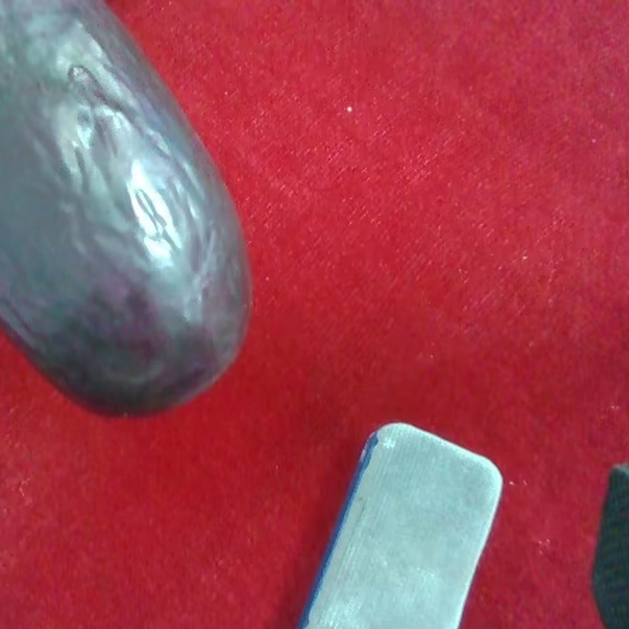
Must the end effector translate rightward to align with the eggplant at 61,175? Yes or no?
No
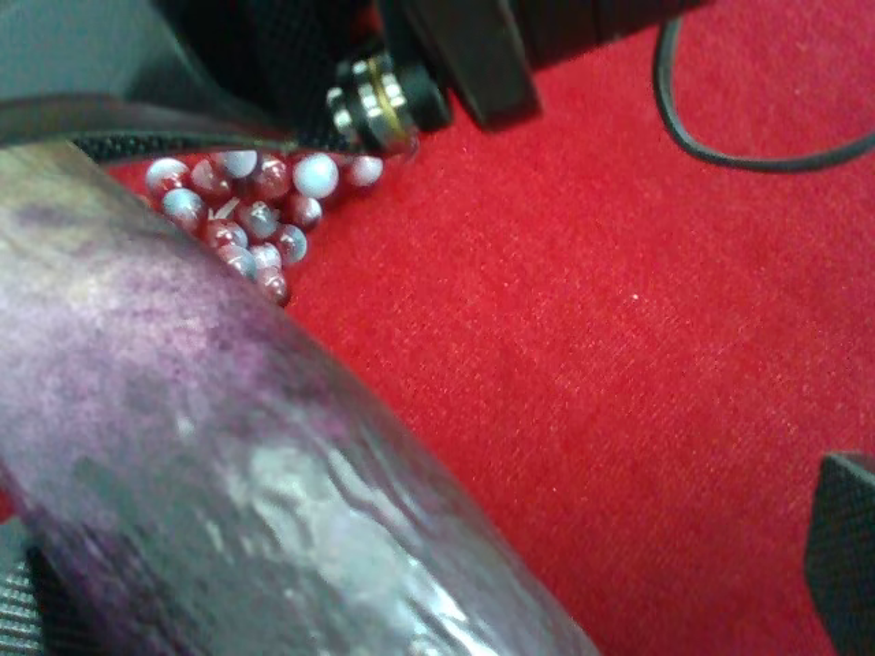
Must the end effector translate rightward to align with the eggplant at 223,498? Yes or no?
No
